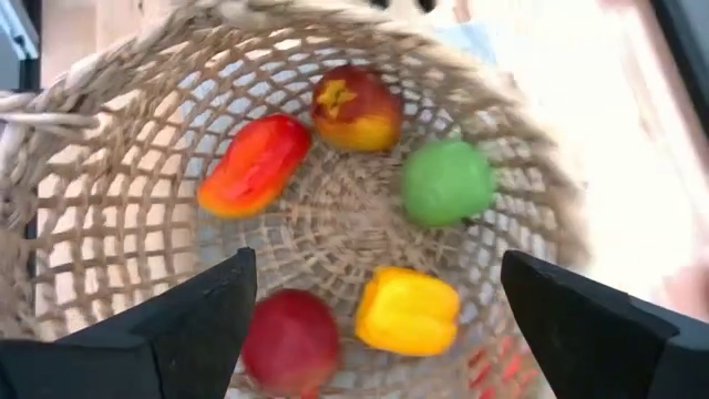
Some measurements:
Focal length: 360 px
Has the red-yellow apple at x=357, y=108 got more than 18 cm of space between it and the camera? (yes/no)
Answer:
Yes.
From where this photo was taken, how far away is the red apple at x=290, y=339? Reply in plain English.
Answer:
I'd estimate 25.2 cm.
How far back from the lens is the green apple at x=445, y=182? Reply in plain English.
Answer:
Roughly 29.3 cm from the viewpoint.
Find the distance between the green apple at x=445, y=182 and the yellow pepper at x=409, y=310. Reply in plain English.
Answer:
Approximately 10.6 cm.
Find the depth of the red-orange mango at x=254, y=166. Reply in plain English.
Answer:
Its depth is about 29.2 cm.
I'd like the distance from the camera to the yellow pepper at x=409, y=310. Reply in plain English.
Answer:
27.6 cm from the camera.
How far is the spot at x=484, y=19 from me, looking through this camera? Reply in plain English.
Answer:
That's 42.9 cm.
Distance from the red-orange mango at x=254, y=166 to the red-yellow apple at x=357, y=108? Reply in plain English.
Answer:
About 9.6 cm.
